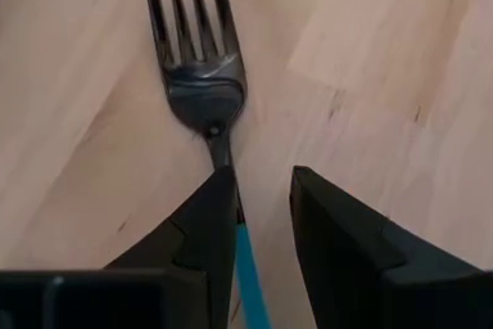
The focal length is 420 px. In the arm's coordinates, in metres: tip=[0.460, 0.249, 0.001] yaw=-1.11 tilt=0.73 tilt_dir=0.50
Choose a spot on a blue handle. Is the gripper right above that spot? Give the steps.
Blue handle: at (243, 252)
Where the gripper would land: (267, 183)
Offset right in the picture ≈ -0.007 m
Offset up in the picture ≈ -0.017 m
Picture right, in the arm's axes = (cos(yaw), sin(yaw)) = (cos(-1.11), sin(-1.11)) = (0.445, -0.896)
Picture up, in the arm's axes = (-sin(yaw), cos(yaw)) = (0.896, 0.445)
Move = offset right × picture right + offset up × picture up = -0.007 × (0.445, -0.896) + (-0.017) × (0.896, 0.445) = (-0.018, -0.001) m
New position = tip + move = (0.460, 0.249) + (-0.018, -0.001) = (0.442, 0.248) m
Distance to move = √((-0.018)² + (-0.001)²) = 0.018 m
Lined up (within 0.02 m)? 0.018 < 0.02, so yes
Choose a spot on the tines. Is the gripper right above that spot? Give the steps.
Tines: at (203, 26)
Where the gripper would land: (267, 183)
Offset right in the picture ≈ -0.018 m
Offset up in the picture ≈ 0.046 m
Picture right, in the arm's axes = (cos(yaw), sin(yaw)) = (cos(-1.11), sin(-1.11)) = (0.445, -0.896)
Picture up, in the arm's axes = (-sin(yaw), cos(yaw)) = (0.896, 0.445)
Move = offset right × picture right + offset up × picture up = -0.018 × (0.445, -0.896) + 0.046 × (0.896, 0.445) = (0.033, 0.037) m
New position = tip + move = (0.460, 0.249) + (0.033, 0.037) = (0.493, 0.286) m
Distance to move = √(0.033² + 0.037²) = 0.050 m
Lined up (within 0.02 m)? 0.050 ≥ 0.02, so no
